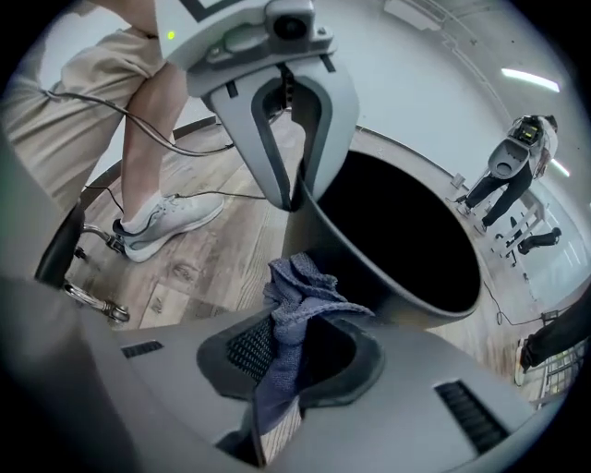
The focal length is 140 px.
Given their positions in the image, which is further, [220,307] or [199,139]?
[199,139]

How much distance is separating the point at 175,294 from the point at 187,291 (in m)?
0.030

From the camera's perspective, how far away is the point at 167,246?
30.0 centimetres

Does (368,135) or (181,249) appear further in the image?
(368,135)

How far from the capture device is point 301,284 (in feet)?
0.338

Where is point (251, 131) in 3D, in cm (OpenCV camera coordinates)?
(-2.7, -6.8, 7.7)

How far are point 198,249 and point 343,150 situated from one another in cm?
37.2

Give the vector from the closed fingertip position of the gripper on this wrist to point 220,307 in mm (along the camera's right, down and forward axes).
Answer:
(-141, 92, 138)

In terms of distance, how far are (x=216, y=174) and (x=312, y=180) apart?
0.611m

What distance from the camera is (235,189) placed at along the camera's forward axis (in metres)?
0.481

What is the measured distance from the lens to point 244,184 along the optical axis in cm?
50.9

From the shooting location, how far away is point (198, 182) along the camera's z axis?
1.588ft

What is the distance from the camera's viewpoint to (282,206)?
98mm

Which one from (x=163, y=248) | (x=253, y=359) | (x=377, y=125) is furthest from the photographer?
(x=377, y=125)

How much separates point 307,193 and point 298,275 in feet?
0.204

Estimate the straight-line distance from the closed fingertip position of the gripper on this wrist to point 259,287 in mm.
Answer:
199

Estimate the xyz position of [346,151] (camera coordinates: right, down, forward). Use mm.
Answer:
(36, -57, 84)

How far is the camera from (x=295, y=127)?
52.62 inches

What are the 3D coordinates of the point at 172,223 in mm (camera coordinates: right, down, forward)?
(-297, -30, 278)

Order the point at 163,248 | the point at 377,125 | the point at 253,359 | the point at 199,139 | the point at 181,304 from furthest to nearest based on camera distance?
the point at 377,125
the point at 199,139
the point at 163,248
the point at 181,304
the point at 253,359

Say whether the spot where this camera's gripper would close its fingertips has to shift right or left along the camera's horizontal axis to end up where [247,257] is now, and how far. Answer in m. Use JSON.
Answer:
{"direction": "left", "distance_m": 0.106}

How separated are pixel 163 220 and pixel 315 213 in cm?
36.2

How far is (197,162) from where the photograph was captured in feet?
1.948

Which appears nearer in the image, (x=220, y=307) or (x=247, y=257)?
(x=220, y=307)

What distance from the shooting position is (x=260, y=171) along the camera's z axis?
3.42 inches

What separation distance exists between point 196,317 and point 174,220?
231 millimetres

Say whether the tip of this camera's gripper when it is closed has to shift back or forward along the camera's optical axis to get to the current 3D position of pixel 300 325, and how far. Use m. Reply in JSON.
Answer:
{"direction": "back", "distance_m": 0.033}
